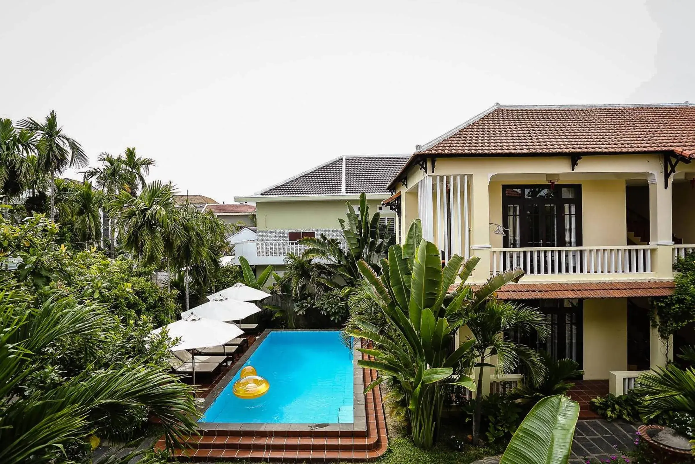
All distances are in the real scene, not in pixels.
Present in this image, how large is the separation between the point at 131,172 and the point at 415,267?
21.4m

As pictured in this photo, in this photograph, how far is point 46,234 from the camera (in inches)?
209

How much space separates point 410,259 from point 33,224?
238 inches

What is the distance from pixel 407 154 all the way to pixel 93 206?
18.9 metres

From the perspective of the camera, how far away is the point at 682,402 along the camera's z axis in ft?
17.9

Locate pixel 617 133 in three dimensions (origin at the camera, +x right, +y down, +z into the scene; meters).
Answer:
(7.42, -2.70, 10.47)

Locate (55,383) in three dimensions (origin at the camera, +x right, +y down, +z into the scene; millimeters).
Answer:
(-2889, 1500, 3771)

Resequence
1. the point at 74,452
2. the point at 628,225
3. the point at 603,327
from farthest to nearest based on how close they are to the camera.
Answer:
the point at 628,225 → the point at 603,327 → the point at 74,452

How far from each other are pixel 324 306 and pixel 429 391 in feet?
32.6

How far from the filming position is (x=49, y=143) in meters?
18.5

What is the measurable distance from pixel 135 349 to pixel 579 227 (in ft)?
37.7

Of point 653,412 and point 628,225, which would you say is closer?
point 653,412

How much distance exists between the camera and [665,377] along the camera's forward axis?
6258mm

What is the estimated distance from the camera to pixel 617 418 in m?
8.77

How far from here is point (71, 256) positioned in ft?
19.2

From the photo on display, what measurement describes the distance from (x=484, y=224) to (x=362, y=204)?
7108mm

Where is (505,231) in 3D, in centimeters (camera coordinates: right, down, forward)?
(463, 0, 1120)

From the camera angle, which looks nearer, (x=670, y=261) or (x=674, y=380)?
(x=674, y=380)

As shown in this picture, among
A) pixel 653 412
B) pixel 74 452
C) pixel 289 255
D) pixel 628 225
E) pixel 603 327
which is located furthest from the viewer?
pixel 289 255

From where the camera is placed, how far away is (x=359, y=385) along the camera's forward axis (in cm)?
1127

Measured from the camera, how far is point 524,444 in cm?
346

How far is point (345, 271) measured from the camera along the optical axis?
1630 centimetres

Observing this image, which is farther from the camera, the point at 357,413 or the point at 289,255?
the point at 289,255
